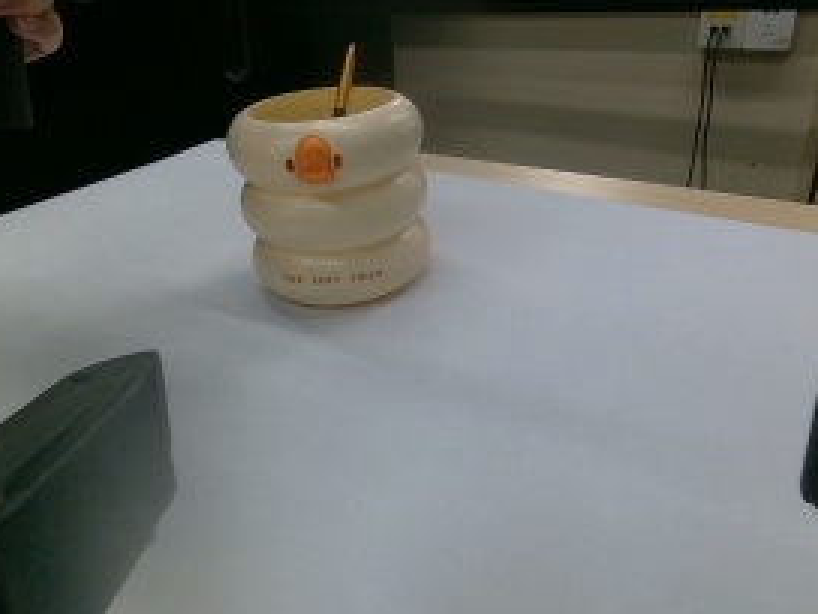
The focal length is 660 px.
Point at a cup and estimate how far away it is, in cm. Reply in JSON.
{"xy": [332, 173], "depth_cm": 30.5}
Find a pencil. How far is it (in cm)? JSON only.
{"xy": [341, 94], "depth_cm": 36.7}
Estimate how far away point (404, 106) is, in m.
0.328
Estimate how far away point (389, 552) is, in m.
0.211
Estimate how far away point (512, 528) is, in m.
0.215
